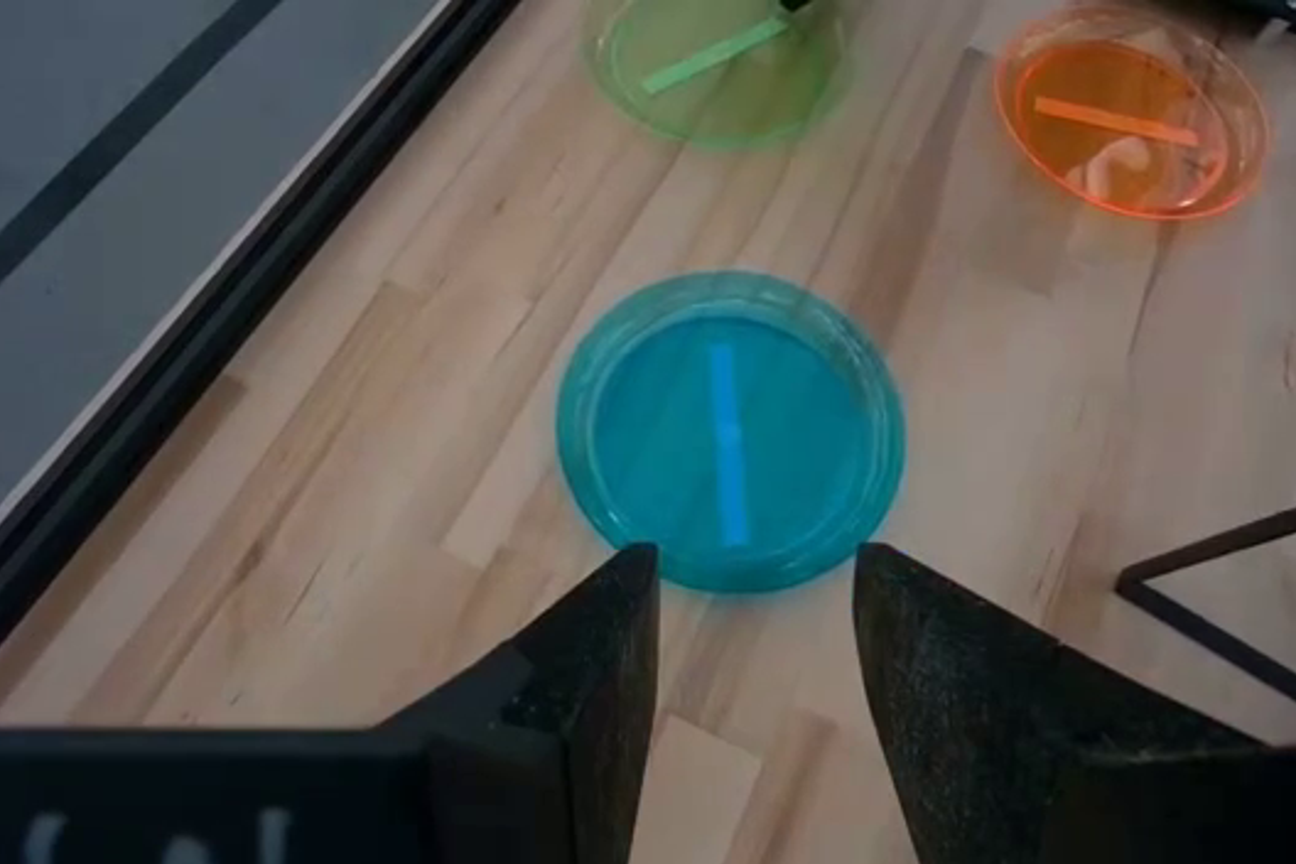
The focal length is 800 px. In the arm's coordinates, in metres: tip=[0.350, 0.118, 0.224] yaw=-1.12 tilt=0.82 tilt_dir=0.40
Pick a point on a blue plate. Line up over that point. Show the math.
Blue plate: pixel (727, 416)
Spot straight below the gripper: (691, 758)
Gap right in the picture: about 0.016 m
Gap up in the picture: about 0.149 m
Picture right, in the arm's axes = (cos(yaw), sin(yaw)) = (cos(-1.12), sin(-1.12)) = (0.436, -0.900)
Picture up, in the arm's axes = (-sin(yaw), cos(yaw)) = (0.900, 0.436)
Move = gap right * picture right + gap up * picture up = 0.016 * (0.436, -0.900) + 0.149 * (0.900, 0.436) = (0.141, 0.051) m
Target = tip + move = (0.350, 0.118) + (0.141, 0.051) = (0.491, 0.169) m
Distance to move = sqrt(0.141^2 + 0.051^2) = 0.150 m
Already lined up (within 0.02 m)? 0.150 >= 0.02, so no
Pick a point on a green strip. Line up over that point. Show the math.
Green strip: pixel (717, 52)
Spot straight below the gripper: (691, 758)
Gap right in the picture: about 0.013 m
Gap up in the picture: about 0.382 m
Picture right, in the arm's axes = (cos(yaw), sin(yaw)) = (cos(-1.12), sin(-1.12)) = (0.436, -0.900)
Picture up, in the arm's axes = (-sin(yaw), cos(yaw)) = (0.900, 0.436)
Move = gap right * picture right + gap up * picture up = 0.013 * (0.436, -0.900) + 0.382 * (0.900, 0.436) = (0.349, 0.155) m
Target = tip + move = (0.350, 0.118) + (0.349, 0.155) = (0.699, 0.273) m
Distance to move = sqrt(0.349^2 + 0.155^2) = 0.382 m
Already lined up (within 0.02 m)? 0.382 >= 0.02, so no
